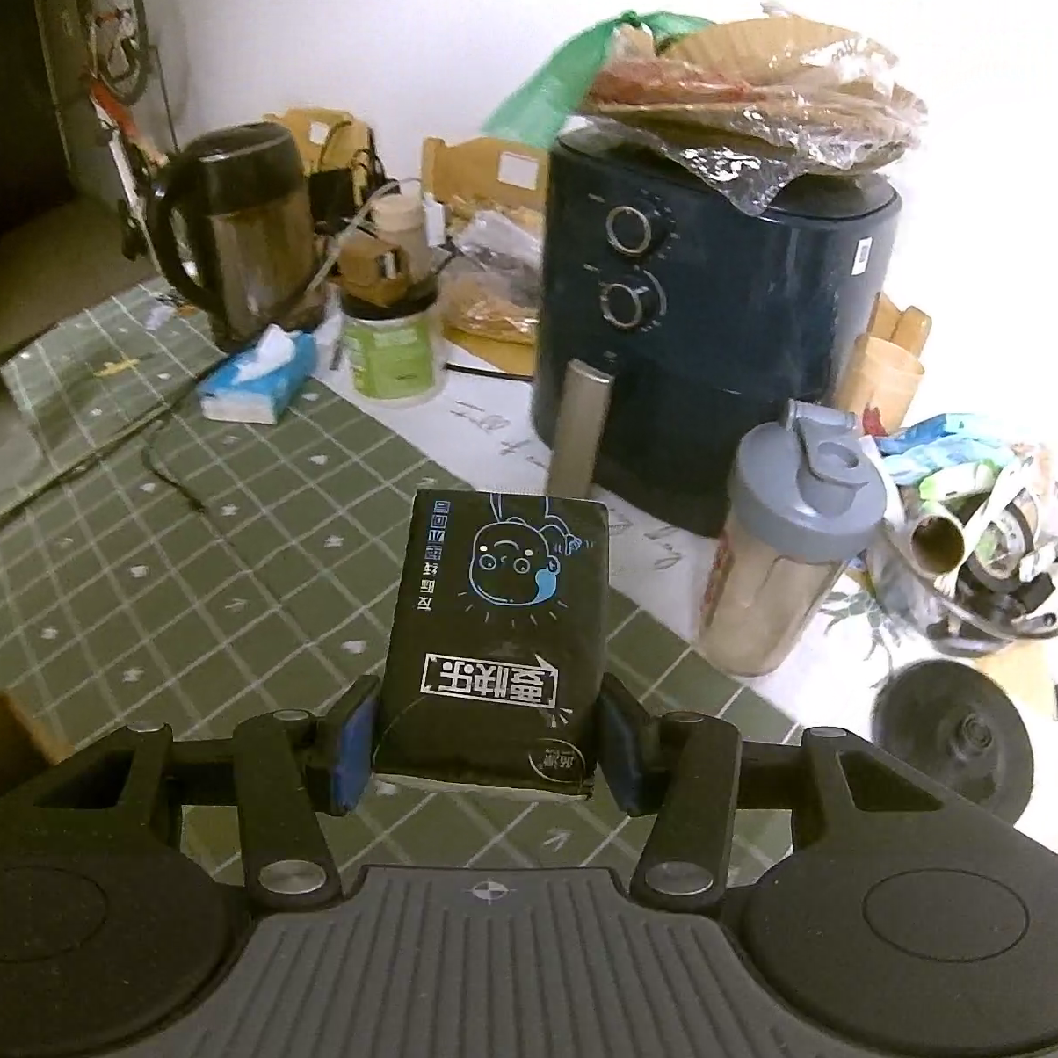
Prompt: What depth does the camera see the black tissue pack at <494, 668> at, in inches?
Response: 5.3in, roughly.

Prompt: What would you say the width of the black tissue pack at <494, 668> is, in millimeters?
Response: Around 45mm across.

